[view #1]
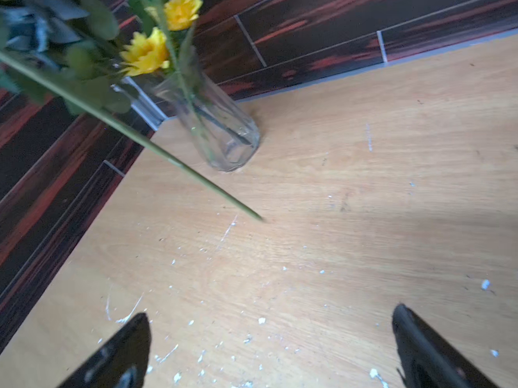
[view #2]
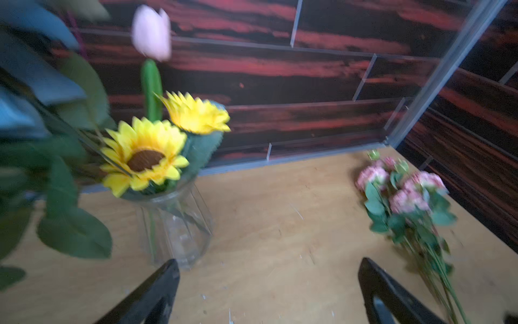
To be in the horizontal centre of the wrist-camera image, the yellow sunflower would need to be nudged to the right.
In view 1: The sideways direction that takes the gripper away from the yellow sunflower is right.
